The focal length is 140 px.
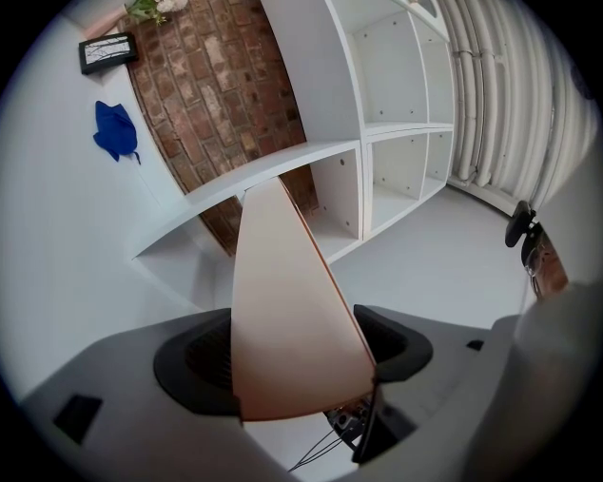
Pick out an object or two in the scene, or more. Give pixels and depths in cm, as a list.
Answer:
- shelf [344, 155]: 27.8 cm

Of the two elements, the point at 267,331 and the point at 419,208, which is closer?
the point at 267,331

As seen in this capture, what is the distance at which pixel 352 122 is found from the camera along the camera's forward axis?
22.4cm

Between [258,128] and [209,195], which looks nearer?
[209,195]

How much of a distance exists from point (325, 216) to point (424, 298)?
0.572 m

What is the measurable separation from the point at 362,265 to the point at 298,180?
0.524 meters

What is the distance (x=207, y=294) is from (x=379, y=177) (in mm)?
796

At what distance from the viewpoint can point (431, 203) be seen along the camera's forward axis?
903mm

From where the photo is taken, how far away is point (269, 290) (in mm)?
92

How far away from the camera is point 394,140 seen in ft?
1.358

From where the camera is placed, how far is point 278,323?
0.075m

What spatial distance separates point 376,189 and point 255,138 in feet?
1.717

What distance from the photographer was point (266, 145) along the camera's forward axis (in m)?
0.428

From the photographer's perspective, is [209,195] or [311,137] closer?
[209,195]

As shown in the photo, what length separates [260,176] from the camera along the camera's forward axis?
206 millimetres

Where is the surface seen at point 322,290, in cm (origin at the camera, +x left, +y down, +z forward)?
(-1.3, 3.0, 8.5)

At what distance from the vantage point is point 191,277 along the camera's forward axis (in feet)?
1.053

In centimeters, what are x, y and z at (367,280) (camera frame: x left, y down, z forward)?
(-31.7, 19.2, 64.0)
